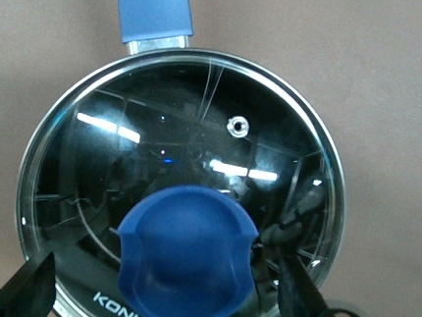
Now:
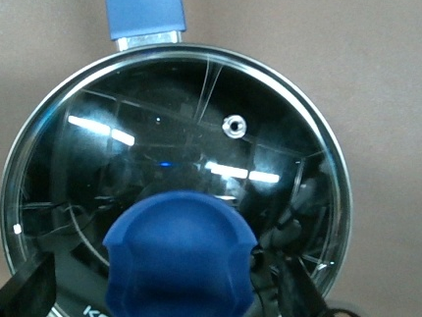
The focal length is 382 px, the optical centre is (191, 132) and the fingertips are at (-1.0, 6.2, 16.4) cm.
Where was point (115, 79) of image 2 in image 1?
[126, 81]
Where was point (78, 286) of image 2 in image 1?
[85, 275]
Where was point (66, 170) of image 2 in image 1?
[74, 164]
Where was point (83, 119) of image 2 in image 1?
[96, 117]
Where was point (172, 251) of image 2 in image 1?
[179, 241]
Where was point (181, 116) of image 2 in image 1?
[185, 115]
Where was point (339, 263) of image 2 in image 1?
[332, 258]
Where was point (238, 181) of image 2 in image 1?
[240, 177]
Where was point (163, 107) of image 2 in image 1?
[168, 106]
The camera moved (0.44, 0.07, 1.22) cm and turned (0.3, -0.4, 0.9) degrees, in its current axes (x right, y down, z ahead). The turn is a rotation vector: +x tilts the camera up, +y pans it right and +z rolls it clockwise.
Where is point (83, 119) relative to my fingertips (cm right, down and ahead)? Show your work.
In image 1: (96, 117)
Lens distortion: small
With the camera's turn undone = (96, 117) rotated by (-0.3, 0.4, -0.9) degrees = (99, 120)
Disparity in x = 99 - 83 = 16 px
Pixels from centre = 99 - 191 = -92 px
Depth = (focal length · move right - pixels from centre · move ahead) / disparity = (382 · 0.44 - (-92) · 1.22) / 16 = (168.08 - (-112.24)) / 16 = 280.32 / 16 = 17.5 cm
Right of the camera = (x - centre x) · depth / focal length = (83 - 191) · 17.5 / 382 = -4.9 cm
Down from the camera = (y - centre y) · depth / focal length = (119 - 132) · 17.5 / 382 = -0.6 cm
From the fingertips = (right, down, depth) - fingertips = (-4.9, -0.6, 17.5) - (-1.0, 6.2, 16.4) = (-3.9, -6.8, 1.1) cm
Is that point where the fingertips would close? no
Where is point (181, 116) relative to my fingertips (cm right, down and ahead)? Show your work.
In image 1: (185, 115)
Lens distortion: small
With the camera's turn undone = (185, 115) rotated by (-0.3, 0.4, -0.9) degrees = (187, 117)
Disparity in x = 187 - 181 = 6 px, too small to triangulate
Depth ≈ 18.3 cm
Right of the camera = (x - centre x) · depth / focal length = (181 - 191) · 18.3 / 382 = -0.5 cm
Down from the camera = (y - centre y) · depth / focal length = (116 - 132) · 18.3 / 382 = -0.8 cm
From the fingertips = (right, down, depth) - fingertips = (-0.5, -0.8, 18.3) - (-1.0, 6.2, 16.4) = (0.5, -7.0, 1.9) cm
Is that point where the fingertips would close? no
